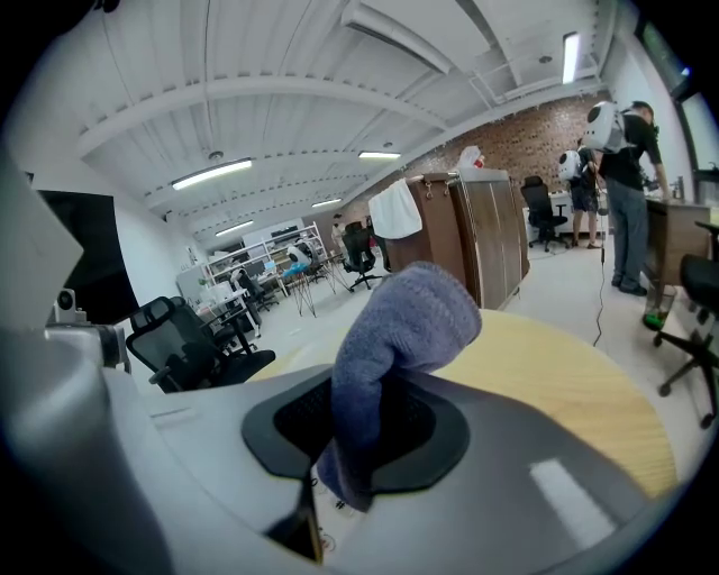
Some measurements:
So how far is the cloth at pixel (406, 319) from point (380, 165)?
A) 3.1 feet B) 5.6 feet C) 10.1 feet D) 18.3 feet

D) 18.3 feet

So how far is point (431, 349) from point (487, 189)?
A) 3.8 feet B) 2.2 feet

A) 3.8 feet

So how far is point (464, 377) from point (239, 161)?
A) 15.0 feet B) 9.6 feet

B) 9.6 feet

So how far is point (278, 156) from point (394, 128)?
A) 4.1 feet B) 2.2 feet C) 1.2 feet D) 7.8 feet

D) 7.8 feet

What's the extra depth of point (487, 189) beyond point (464, 377)?
A) 7.5 feet B) 3.9 feet C) 1.0 feet D) 2.0 feet

D) 2.0 feet

